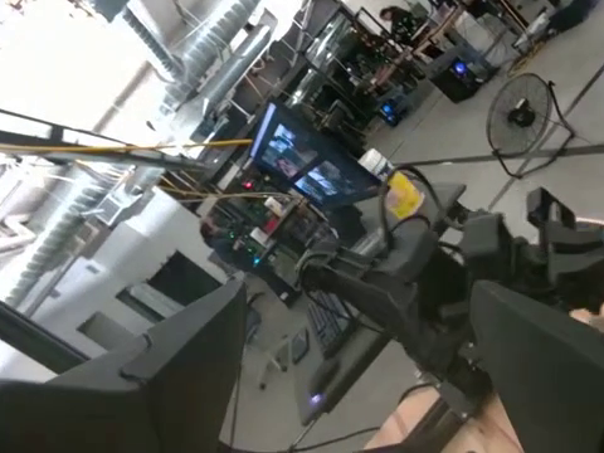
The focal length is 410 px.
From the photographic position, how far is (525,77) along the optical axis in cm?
270.7

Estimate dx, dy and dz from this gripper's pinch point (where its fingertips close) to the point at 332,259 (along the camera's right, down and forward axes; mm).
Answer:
(30, 31, 502)

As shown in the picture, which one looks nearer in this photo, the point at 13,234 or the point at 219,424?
the point at 219,424

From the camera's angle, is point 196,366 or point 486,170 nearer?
point 196,366

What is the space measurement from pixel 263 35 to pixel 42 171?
3040mm

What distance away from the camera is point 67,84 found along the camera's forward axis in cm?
335.8

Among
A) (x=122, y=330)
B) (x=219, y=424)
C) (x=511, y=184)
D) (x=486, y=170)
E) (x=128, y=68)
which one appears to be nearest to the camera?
(x=219, y=424)

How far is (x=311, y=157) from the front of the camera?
3.814 feet

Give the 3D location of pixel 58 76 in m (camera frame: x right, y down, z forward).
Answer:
(-1.853, -1.147, 3.208)

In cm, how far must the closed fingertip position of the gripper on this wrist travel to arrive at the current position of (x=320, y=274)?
51.3

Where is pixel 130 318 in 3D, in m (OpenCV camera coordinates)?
(-2.137, 1.159, 5.199)

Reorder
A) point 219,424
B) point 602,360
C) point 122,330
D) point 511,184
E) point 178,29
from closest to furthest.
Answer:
point 602,360
point 219,424
point 511,184
point 178,29
point 122,330

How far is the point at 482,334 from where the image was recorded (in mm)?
98

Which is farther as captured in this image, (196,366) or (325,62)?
(325,62)

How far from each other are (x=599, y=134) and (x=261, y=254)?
3.172 m

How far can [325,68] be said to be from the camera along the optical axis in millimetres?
5533

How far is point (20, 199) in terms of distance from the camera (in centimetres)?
408.1

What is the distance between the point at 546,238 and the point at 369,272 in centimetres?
25.1

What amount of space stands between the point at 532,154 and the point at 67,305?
525.3 cm

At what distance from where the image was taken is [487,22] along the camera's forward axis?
188.92 inches

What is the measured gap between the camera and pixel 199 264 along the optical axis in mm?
5264

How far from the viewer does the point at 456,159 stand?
413.0 centimetres

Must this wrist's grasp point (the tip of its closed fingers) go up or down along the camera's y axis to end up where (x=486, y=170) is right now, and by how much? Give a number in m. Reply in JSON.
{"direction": "up", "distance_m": 0.499}

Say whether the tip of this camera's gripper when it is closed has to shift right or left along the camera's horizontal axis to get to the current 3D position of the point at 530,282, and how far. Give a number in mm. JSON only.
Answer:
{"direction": "right", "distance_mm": 181}

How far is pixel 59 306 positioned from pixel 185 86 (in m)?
3.044

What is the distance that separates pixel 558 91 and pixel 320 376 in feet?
10.975

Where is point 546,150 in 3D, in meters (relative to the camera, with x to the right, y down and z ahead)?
(1.760, -0.546, 2.827)
